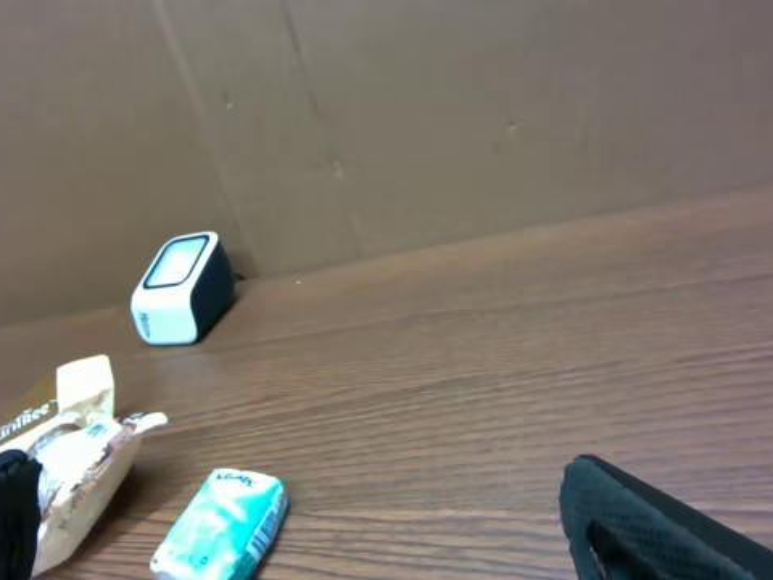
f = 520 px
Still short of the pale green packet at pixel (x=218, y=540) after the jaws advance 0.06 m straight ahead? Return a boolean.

true

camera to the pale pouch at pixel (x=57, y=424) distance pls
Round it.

0.40 m

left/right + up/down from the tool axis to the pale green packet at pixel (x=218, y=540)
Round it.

left by 0.05 m; down by 0.18 m

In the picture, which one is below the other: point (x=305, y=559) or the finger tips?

point (x=305, y=559)

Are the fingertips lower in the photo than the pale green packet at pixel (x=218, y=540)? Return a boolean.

false

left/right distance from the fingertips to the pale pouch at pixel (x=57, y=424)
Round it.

left by 0.20 m

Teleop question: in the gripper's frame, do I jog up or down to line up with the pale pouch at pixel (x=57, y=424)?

down

